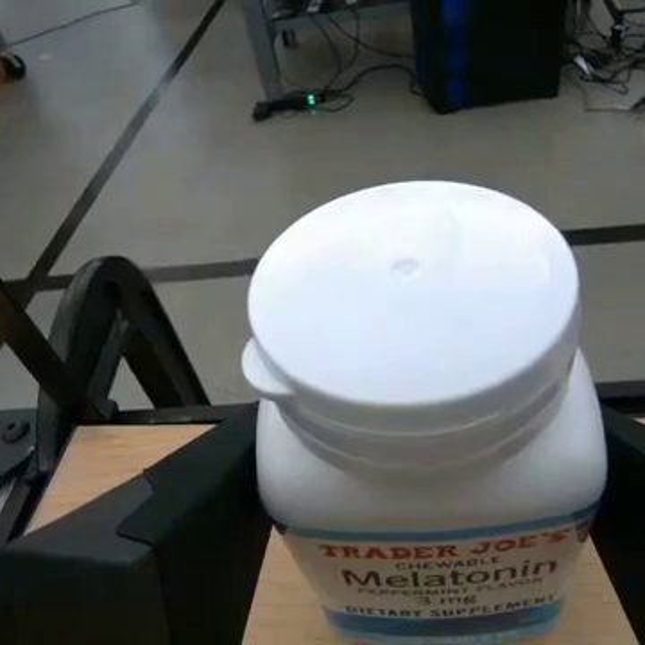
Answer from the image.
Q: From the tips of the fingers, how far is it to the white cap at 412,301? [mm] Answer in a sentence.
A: From the end effector fingertips to the white cap at 412,301 it is 48mm.
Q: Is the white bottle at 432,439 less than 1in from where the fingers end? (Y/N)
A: N.
